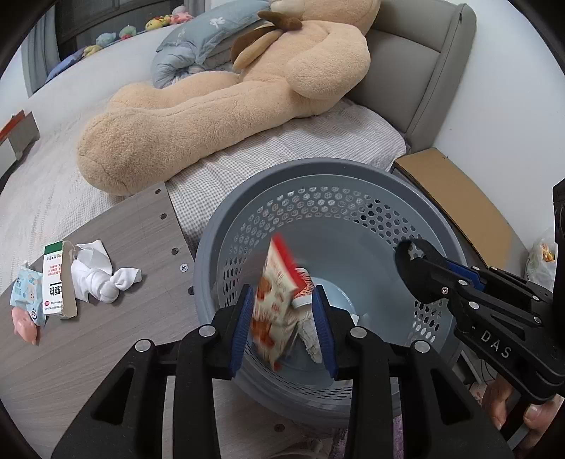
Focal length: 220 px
Please give distance of the wooden table at <120, 351> from the grey perforated basket at <353, 170>. Give it in mm.
Answer:
About 309 millimetres
Compared with the large teddy bear at <230, 99>, is pixel <430, 219> closer to the camera?
Answer:
Yes
From where this photo was taken, how far away is the grey perforated basket at <353, 170>? Give it in mm.
Answer:
About 239 millimetres
need distance the knotted white tissue at <99, 275> to the large teddy bear at <230, 99>
Give it in mm.
Answer:
About 418 millimetres
Given 800 millimetres, is pixel <256, 124> nearer the camera than that?
Answer:
Yes
From the camera's point of view, which is nearer: the wooden table at <120, 351> or pixel <322, 176>?
Answer:
The wooden table at <120, 351>
